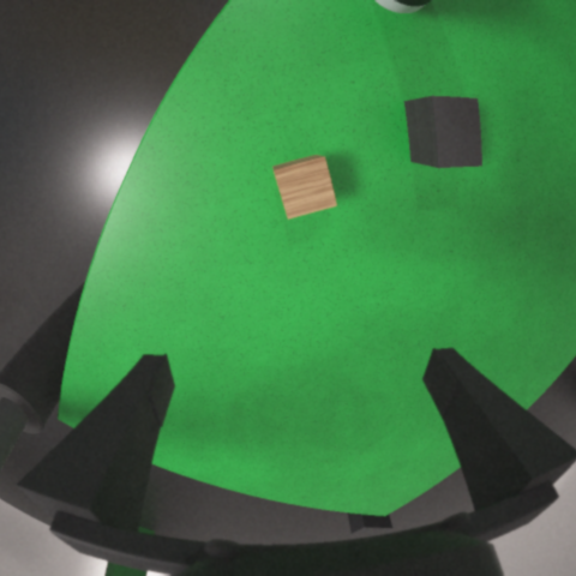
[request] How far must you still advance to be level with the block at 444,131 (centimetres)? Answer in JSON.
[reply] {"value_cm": 9.6}
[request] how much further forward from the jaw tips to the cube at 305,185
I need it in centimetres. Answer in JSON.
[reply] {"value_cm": 10.3}
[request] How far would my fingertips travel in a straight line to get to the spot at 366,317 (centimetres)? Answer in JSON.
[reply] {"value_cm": 16.3}
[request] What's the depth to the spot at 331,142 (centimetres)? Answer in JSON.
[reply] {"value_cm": 18.6}
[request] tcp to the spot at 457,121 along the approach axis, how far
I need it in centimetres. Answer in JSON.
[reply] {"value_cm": 9.6}
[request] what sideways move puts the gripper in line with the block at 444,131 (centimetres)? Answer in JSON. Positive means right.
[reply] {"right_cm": 8.9}
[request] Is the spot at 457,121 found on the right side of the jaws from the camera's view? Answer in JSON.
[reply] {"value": true}
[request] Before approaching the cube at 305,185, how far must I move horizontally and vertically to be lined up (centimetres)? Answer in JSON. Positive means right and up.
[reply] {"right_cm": 0.9, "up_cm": 4.2}
